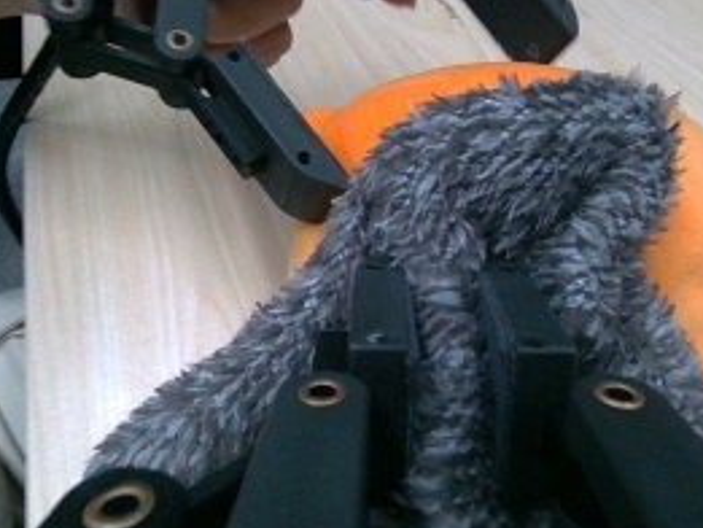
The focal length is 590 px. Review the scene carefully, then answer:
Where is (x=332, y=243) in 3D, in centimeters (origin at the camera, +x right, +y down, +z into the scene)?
(-0.3, -0.3, 9.0)

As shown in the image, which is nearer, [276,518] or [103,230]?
[276,518]

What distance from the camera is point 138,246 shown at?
259 mm

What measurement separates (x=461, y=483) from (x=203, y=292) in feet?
0.61

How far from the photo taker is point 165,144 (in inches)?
11.90

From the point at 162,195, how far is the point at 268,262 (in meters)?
0.07

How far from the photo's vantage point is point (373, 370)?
0.222 ft

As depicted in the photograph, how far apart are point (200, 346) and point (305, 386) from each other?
6.53 inches

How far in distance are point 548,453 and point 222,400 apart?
0.04 metres

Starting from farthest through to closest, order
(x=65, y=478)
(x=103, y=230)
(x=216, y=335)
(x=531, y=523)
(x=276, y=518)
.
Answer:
(x=103, y=230), (x=216, y=335), (x=65, y=478), (x=531, y=523), (x=276, y=518)

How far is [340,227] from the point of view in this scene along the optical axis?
9.0cm

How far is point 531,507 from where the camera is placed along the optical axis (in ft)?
0.24

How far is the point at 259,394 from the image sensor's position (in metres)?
0.09

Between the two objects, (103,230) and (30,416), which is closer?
(30,416)

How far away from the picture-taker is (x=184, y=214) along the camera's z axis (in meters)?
0.27

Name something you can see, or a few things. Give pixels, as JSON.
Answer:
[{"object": "shaggy grey cloth", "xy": [505, 187]}]

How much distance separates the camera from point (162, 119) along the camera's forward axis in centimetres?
31.5

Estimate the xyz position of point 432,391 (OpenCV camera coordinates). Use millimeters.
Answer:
(11, 17, 77)
